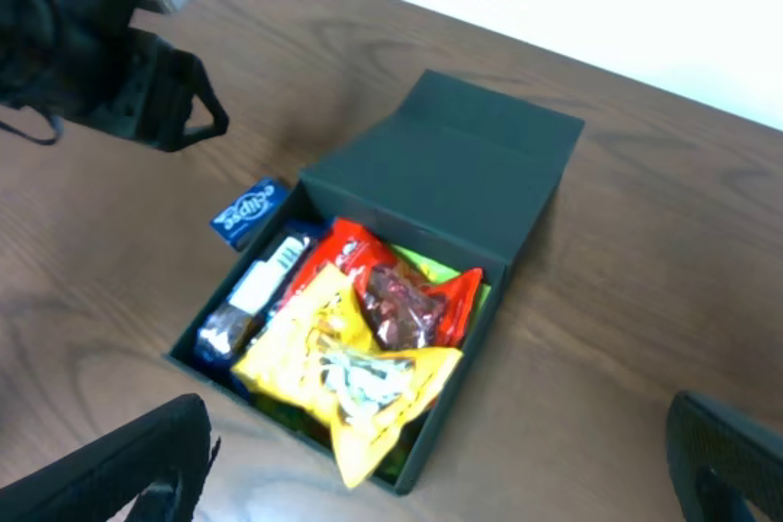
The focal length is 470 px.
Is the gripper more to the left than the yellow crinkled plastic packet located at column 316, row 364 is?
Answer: Nope.
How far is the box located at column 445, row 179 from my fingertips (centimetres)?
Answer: 37.3
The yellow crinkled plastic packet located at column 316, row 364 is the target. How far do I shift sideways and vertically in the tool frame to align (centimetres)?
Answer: 8.5 left; 14.2 down
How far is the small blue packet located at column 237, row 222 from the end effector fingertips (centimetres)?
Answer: 41.6
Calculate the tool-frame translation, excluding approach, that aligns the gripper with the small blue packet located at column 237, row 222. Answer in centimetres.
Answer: 19.2 left; 8.7 down
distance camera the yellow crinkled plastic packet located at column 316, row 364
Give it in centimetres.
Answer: 34.3
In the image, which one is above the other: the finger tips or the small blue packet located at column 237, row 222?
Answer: The small blue packet located at column 237, row 222.
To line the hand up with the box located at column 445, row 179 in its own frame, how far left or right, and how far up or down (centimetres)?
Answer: 1.2 right; 4.7 down
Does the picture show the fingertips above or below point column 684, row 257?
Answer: Below.
